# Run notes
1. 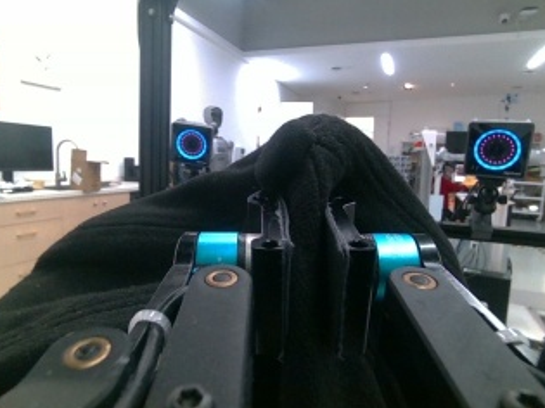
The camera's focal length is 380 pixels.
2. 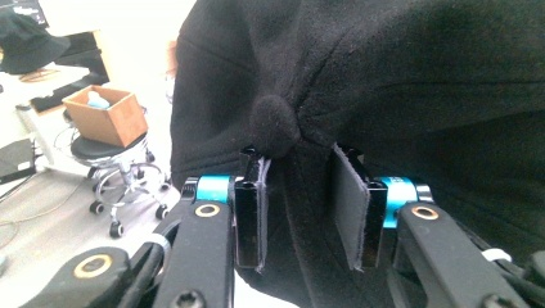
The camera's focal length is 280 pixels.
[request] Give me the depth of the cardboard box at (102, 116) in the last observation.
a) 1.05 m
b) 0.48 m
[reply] a
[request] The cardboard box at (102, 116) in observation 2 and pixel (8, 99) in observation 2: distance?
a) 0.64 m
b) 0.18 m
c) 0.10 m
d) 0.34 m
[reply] d
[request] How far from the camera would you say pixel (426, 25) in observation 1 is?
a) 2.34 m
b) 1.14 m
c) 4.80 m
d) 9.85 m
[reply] c
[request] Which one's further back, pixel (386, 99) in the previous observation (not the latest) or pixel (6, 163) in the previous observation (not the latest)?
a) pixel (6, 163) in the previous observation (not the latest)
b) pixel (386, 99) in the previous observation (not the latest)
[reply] b
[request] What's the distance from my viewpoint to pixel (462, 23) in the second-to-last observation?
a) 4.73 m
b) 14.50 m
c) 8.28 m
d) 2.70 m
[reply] a
